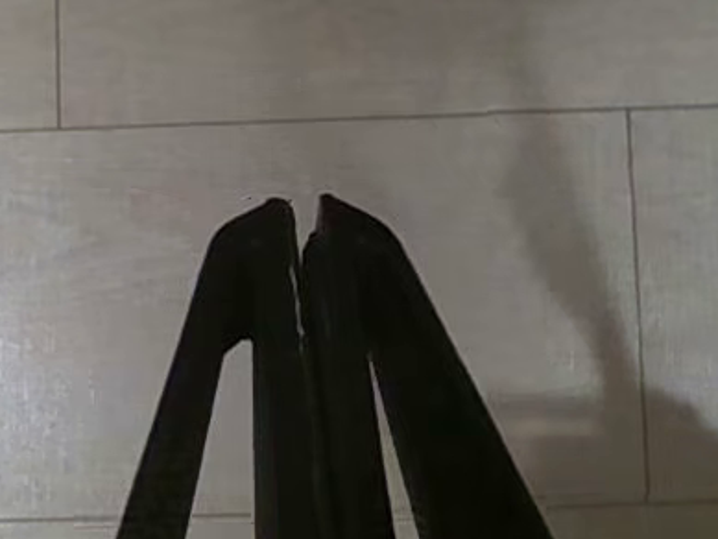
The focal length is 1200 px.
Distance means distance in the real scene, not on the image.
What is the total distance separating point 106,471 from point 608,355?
0.25 metres

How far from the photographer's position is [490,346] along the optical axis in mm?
612

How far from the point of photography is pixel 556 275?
617mm

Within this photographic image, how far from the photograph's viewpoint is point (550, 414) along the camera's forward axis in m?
0.61

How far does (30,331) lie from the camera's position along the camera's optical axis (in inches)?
23.21

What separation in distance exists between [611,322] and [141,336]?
0.765ft

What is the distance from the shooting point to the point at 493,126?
62.0 centimetres

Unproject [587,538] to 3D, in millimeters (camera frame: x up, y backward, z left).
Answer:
(-131, -607, -109)

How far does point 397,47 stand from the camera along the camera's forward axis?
61.9 cm

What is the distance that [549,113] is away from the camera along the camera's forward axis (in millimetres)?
624

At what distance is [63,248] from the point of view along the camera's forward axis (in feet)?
1.95

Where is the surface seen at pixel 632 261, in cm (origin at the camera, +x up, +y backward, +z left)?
(0.4, -62.1, -13.3)

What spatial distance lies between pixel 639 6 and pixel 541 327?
0.17m

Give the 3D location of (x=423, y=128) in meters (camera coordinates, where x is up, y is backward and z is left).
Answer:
(0.071, -0.617, -0.030)

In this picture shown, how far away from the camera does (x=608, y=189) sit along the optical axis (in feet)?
2.04
